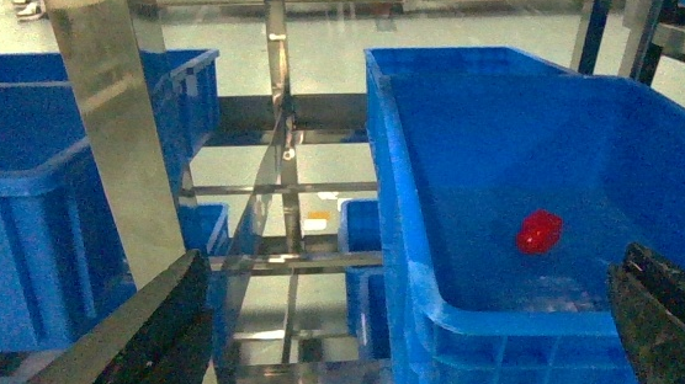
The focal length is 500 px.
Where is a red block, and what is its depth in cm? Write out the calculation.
Location: (539, 235)
Opposite edges: (522, 226), (557, 241)
Apparent span = √((557 - 522)² + (241 - 226)²) = 38 px
Physical span ≈ 4.5 cm
Depth = focal length · physical span / apparent span = 500 · 4.5 / 38 = 59.2 cm
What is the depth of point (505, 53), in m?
1.06
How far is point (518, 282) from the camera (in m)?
0.52
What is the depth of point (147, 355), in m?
0.08
